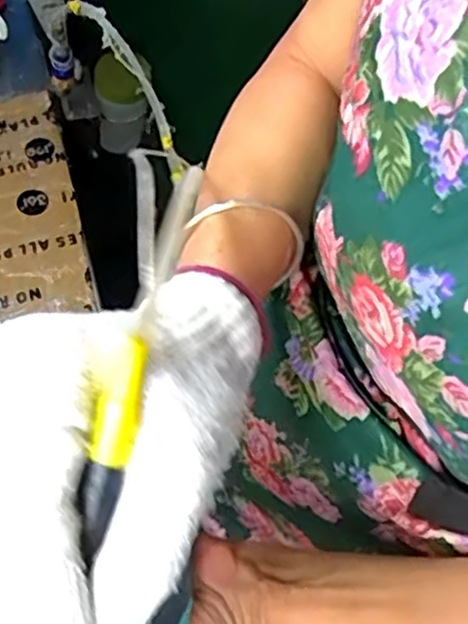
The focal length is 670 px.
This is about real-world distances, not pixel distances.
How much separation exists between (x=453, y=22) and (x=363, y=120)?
4.5cm

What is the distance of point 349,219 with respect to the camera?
25.6 cm

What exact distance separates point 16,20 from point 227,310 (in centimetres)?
73.1

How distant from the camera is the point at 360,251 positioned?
25.6 cm

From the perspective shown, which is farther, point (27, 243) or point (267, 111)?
point (27, 243)

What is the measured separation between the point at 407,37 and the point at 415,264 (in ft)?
0.23

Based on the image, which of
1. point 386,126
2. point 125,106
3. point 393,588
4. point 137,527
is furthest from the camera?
point 125,106

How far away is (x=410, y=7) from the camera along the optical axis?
207 millimetres

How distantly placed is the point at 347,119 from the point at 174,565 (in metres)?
0.16

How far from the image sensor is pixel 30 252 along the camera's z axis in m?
0.69

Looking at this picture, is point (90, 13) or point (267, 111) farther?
point (90, 13)

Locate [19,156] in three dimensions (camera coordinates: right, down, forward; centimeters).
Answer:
(-24.5, -17.7, 73.5)

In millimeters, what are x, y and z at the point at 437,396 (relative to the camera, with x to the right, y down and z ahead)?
(70, 29, 250)

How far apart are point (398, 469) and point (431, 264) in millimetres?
161

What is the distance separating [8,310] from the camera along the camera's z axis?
0.66 meters

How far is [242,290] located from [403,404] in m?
0.08

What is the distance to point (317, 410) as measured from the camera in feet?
1.24

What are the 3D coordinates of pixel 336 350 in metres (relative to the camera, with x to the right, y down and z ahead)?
(0.052, 0.019, 0.372)

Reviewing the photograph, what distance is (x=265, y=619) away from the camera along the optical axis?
1.021 ft

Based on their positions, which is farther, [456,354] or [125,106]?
[125,106]

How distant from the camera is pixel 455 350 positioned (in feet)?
0.76

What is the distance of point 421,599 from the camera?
32.9 centimetres

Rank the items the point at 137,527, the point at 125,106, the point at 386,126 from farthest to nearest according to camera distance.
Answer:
the point at 125,106
the point at 386,126
the point at 137,527
